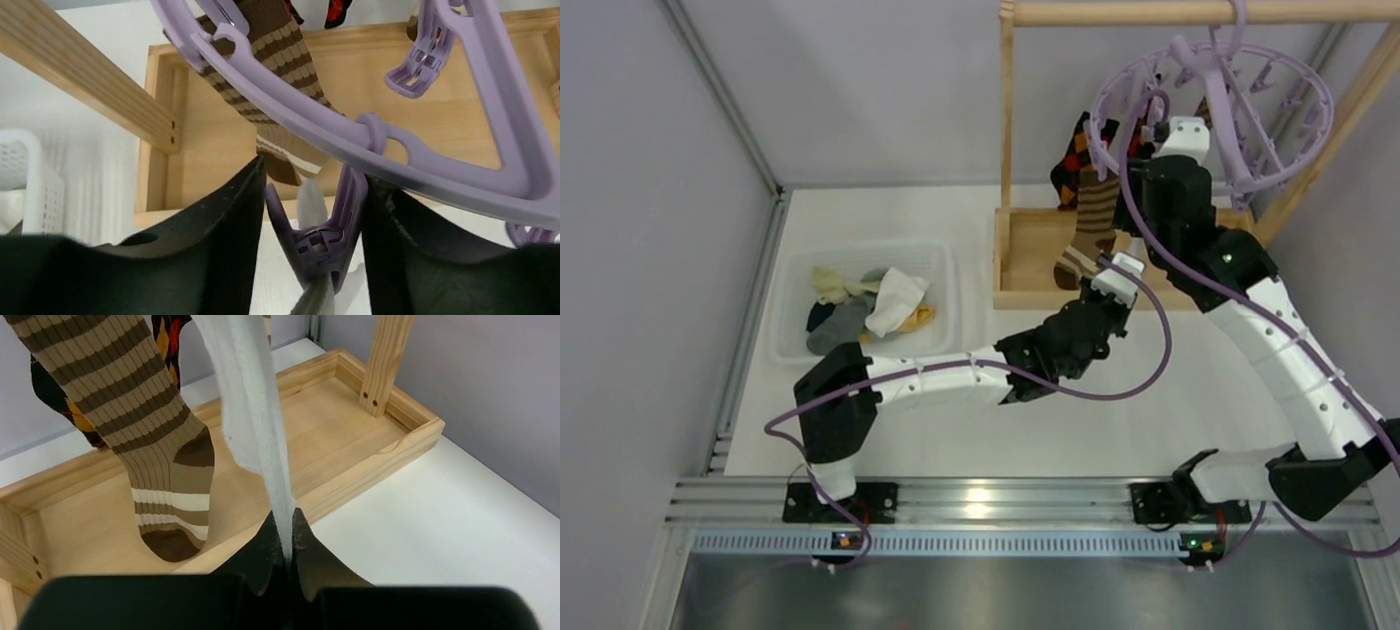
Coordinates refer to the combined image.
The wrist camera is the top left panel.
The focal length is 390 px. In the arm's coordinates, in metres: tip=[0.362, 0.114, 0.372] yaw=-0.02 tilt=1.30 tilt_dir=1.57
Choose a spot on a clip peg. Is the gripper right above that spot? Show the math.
Clip peg: pixel (320, 241)
Spot straight below the gripper: (310, 162)
Error right in the image ≈ 0.005 m
Error up in the image ≈ -0.030 m
Image right, in the arm's axes = (cos(yaw), sin(yaw)) = (cos(-0.02), sin(-0.02)) = (1.000, -0.020)
Image up, in the arm's axes = (-sin(yaw), cos(yaw)) = (0.020, 1.000)
Move = error right × image right + error up × image up = 0.005 × (1.000, -0.020) + (-0.030) × (0.020, 1.000) = (0.004, -0.030) m
Goal = tip + move = (0.362, 0.114) + (0.004, -0.030) = (0.366, 0.084) m
Distance to move = √(0.004² + (-0.030)²) = 0.030 m
Lined up (within 0.02 m)? 0.030 ≥ 0.02, so no
